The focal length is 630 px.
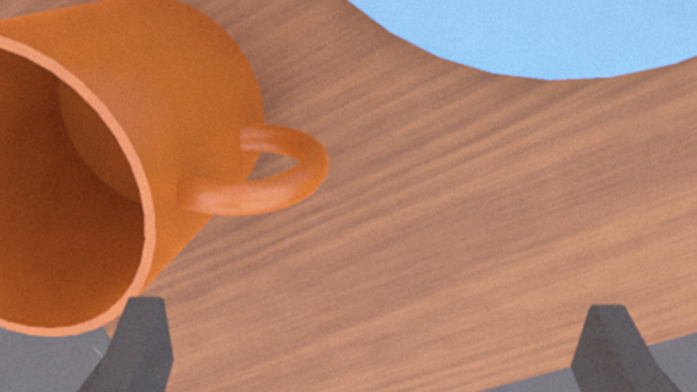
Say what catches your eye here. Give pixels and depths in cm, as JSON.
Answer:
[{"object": "mug", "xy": [53, 172], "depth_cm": 25.4}]

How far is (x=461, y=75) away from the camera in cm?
23.3

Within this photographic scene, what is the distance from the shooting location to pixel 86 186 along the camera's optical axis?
0.26 meters

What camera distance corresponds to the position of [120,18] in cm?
19.9

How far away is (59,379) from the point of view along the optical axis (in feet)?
1.09

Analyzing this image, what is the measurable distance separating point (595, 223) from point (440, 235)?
5.9 centimetres

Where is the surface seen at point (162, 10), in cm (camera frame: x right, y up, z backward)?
(-6.5, 6.5, -22.3)

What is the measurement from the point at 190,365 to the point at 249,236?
8.2cm

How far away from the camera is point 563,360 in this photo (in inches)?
10.61

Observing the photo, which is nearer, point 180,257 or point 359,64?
point 359,64

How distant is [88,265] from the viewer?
0.741 ft

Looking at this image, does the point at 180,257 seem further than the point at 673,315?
Yes

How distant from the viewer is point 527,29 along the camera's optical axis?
20.9 cm

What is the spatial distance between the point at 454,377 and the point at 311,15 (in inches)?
6.59

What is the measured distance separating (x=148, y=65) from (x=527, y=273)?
16.5 cm

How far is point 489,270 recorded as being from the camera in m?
0.26

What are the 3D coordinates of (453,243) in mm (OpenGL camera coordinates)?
(43, -19, -259)
